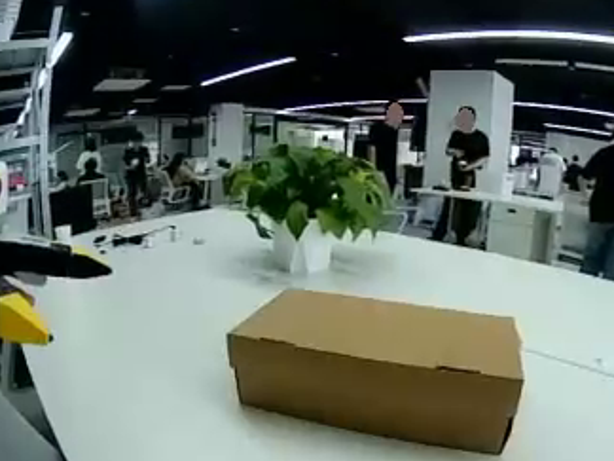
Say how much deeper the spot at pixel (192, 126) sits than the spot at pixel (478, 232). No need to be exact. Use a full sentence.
The spot at pixel (192, 126) is farther from the camera than the spot at pixel (478, 232) by 7 ft.
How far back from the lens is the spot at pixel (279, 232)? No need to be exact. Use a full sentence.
From where the picture was taken, the spot at pixel (279, 232) is about 3 ft away.
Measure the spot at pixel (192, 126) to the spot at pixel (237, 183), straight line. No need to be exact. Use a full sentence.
Going straight from the spot at pixel (192, 126) to the spot at pixel (237, 183) covers 20 ft.
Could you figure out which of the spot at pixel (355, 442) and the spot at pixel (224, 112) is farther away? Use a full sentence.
From the camera's viewpoint, the farther of the spot at pixel (355, 442) and the spot at pixel (224, 112) is the spot at pixel (224, 112).
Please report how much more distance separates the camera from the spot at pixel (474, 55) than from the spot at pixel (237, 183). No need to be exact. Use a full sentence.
The additional distance from the camera to the spot at pixel (474, 55), beyond the spot at pixel (237, 183), is 13 ft.
